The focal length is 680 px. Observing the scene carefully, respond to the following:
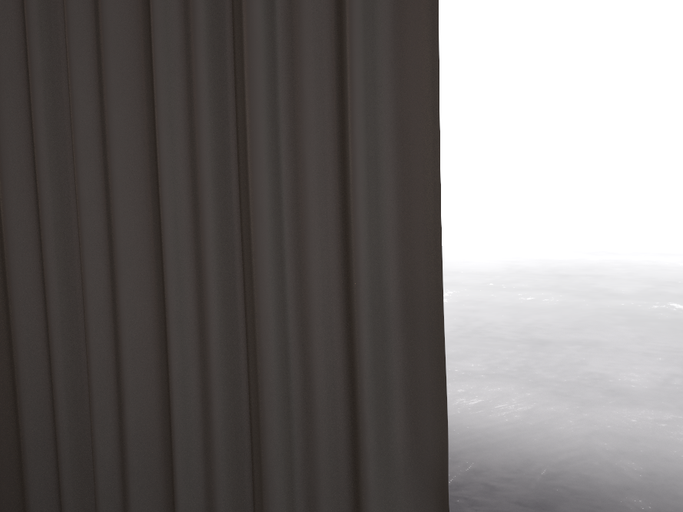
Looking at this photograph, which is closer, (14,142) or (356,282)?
(356,282)

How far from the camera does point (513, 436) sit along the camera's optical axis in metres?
2.50

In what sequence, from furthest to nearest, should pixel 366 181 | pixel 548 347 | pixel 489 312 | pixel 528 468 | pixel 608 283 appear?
pixel 608 283 > pixel 489 312 > pixel 548 347 > pixel 528 468 > pixel 366 181

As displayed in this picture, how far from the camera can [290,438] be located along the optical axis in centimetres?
73

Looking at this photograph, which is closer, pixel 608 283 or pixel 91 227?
pixel 91 227

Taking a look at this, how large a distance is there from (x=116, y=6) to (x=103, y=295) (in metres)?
0.32

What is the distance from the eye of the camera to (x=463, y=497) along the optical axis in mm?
2076

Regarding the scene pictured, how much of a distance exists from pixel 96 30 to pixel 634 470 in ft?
7.02

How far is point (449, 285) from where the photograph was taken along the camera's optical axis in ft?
17.5

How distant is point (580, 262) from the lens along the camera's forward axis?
6.28 metres

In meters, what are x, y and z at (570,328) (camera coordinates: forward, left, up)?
(3.99, -1.34, -0.42)

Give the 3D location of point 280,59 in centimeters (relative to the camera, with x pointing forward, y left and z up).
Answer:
(67, 6, 20)

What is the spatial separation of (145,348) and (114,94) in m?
0.29

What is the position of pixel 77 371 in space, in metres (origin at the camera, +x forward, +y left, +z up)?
(0.84, 0.32, -0.14)

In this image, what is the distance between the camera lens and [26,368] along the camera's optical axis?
85cm

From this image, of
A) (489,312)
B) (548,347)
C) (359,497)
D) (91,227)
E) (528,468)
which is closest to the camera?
(359,497)

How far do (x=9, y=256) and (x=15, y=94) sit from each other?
19 cm

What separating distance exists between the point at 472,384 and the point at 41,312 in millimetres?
2467

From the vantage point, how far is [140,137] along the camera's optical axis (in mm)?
750

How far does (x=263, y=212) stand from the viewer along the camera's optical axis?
2.24ft

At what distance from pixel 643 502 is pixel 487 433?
0.62 meters

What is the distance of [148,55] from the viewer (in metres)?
0.73

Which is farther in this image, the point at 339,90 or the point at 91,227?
the point at 91,227
